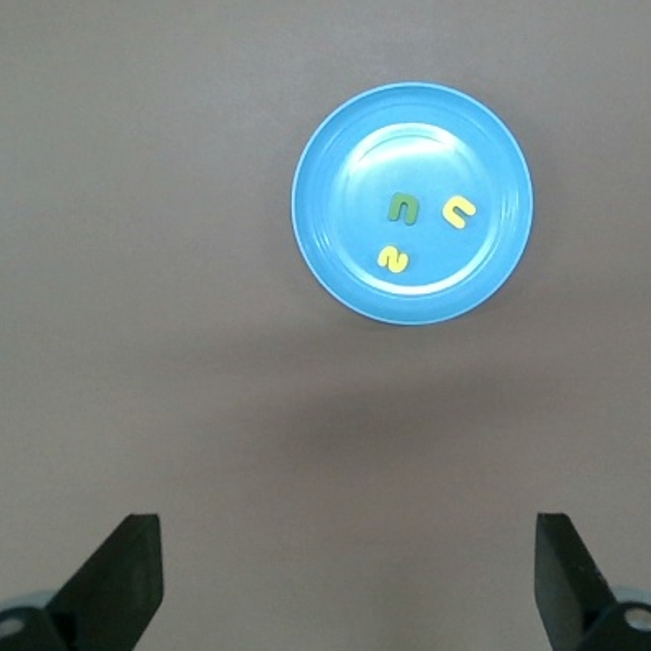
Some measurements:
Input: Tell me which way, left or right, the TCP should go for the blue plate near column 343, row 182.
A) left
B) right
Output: A)
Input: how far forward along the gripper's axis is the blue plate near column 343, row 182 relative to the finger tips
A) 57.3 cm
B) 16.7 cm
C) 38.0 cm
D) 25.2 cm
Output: C)
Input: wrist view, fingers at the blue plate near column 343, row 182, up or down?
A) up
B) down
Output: A)
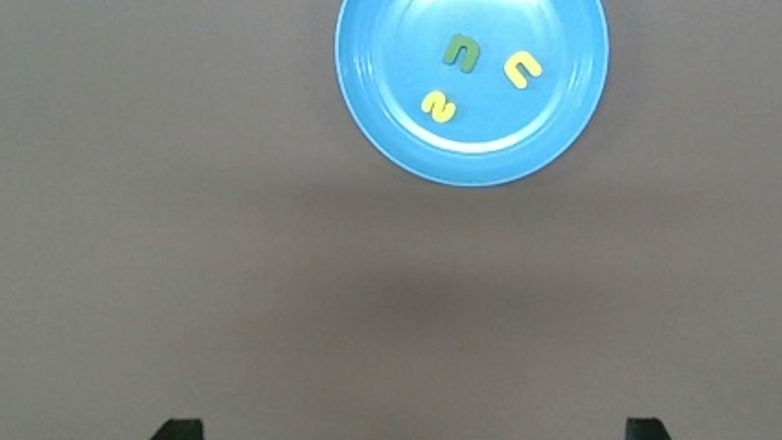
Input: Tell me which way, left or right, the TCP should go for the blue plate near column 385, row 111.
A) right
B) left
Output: B)
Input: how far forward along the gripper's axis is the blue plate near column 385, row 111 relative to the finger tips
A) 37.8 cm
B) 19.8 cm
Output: A)
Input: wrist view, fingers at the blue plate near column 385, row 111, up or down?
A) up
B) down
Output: A)
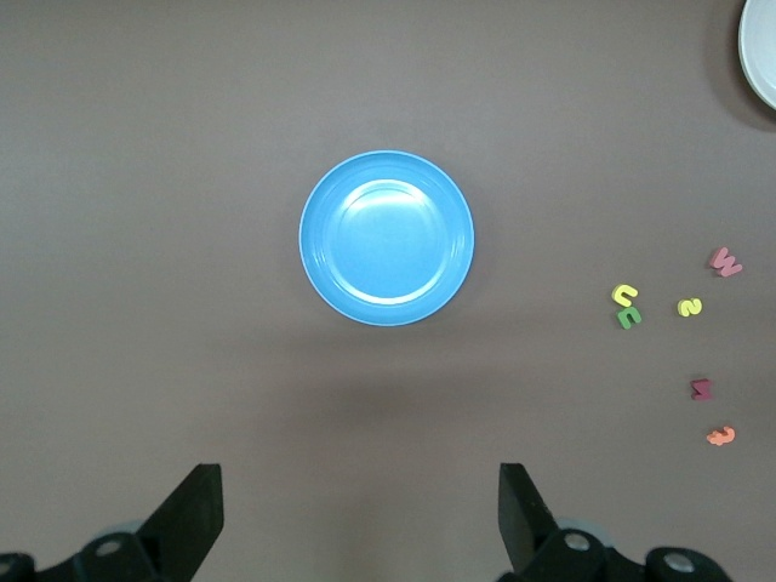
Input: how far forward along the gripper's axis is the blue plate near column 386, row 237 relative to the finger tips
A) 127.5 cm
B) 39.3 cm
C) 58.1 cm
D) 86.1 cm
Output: B)
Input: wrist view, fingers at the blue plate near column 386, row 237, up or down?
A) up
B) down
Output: A)
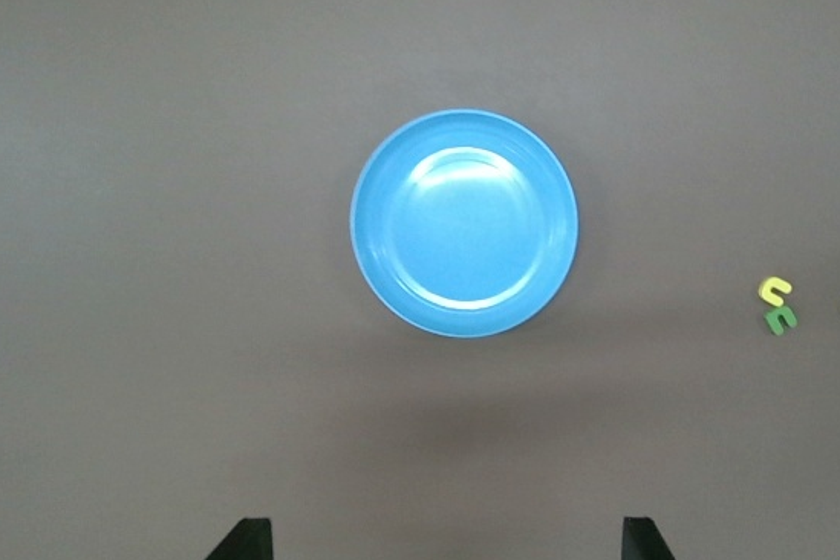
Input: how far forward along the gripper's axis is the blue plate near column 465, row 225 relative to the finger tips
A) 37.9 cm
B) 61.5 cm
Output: A)
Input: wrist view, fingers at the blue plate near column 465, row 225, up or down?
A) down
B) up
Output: B)
